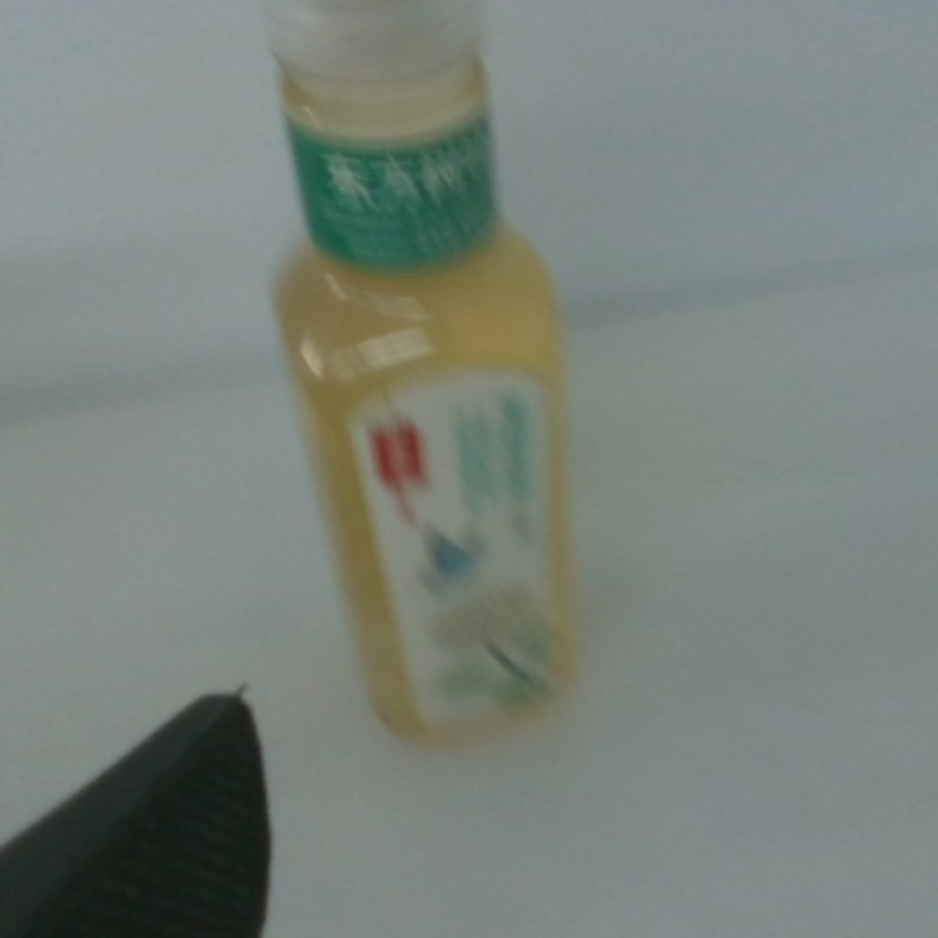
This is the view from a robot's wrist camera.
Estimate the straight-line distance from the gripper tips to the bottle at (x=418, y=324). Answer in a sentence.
Distance from the claw tips to the bottle at (x=418, y=324) is estimated at 142 millimeters.
